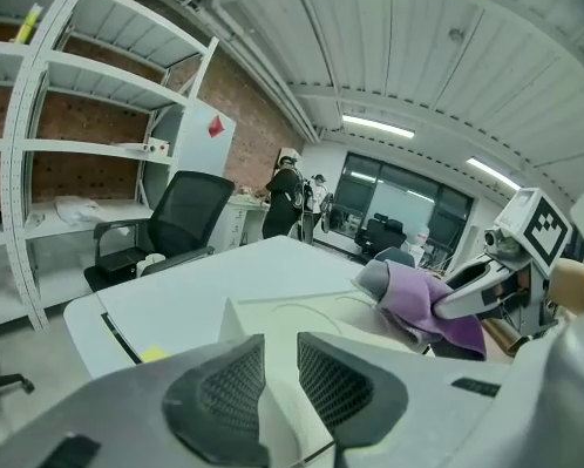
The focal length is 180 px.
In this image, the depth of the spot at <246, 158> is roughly two hundred eighty-three centimetres.
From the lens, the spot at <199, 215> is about eighty-three centimetres away.
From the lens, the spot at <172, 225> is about eighty-six centimetres away.
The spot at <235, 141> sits two hundred forty-three centimetres from the camera.
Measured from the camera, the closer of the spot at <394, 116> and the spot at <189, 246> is the spot at <189, 246>.
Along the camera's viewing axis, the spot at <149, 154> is eighty-seven centimetres out.
